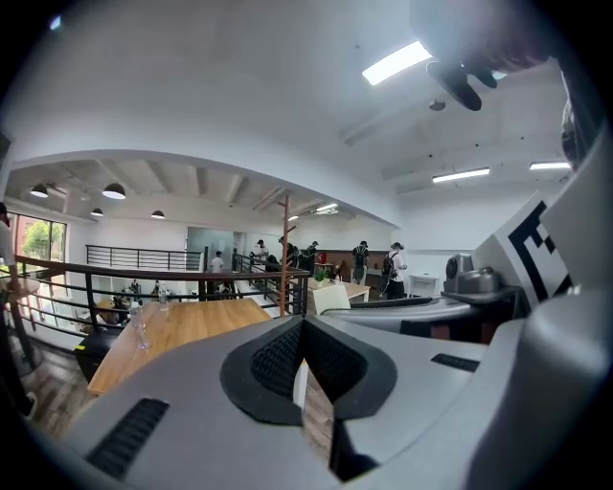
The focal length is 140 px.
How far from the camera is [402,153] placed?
2.416 metres

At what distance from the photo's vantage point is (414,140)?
6.497ft

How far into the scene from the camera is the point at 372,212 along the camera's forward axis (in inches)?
109.54

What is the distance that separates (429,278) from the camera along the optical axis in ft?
9.971

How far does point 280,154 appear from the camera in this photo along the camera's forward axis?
163.3 centimetres

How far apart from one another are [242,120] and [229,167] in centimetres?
69.2

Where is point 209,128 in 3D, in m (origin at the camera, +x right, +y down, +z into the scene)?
(-1.011, -1.246, 1.123)

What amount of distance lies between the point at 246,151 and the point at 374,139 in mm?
2353

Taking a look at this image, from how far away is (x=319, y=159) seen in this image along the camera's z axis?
2.023 meters

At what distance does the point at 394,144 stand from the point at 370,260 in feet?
12.141

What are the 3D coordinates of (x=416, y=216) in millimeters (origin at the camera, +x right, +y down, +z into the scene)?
(3241, -832, 3552)

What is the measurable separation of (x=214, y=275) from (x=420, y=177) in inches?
185.72

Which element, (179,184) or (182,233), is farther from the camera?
(182,233)

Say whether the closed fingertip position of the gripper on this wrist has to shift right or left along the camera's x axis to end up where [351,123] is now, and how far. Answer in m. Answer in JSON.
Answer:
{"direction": "right", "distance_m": 0.805}

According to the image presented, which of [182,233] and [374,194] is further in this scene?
[182,233]

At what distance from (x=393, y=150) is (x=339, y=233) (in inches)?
145.54

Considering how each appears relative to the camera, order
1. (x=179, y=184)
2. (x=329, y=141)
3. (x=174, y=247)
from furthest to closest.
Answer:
(x=174, y=247), (x=179, y=184), (x=329, y=141)

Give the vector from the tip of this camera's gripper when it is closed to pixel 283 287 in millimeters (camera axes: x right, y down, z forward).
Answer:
(-161, 265, 948)

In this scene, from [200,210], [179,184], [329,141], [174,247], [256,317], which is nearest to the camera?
[256,317]

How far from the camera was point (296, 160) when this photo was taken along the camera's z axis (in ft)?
5.811

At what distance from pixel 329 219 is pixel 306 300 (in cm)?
479.4

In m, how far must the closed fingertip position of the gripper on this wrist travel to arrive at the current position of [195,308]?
1.269

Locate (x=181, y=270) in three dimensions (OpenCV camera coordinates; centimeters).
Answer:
(-478.4, 97.7, 461.2)

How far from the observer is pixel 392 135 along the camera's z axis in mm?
2039

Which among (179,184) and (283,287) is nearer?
(283,287)

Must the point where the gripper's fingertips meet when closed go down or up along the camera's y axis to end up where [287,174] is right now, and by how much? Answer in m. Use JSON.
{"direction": "up", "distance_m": 0.931}

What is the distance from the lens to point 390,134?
2.026 metres
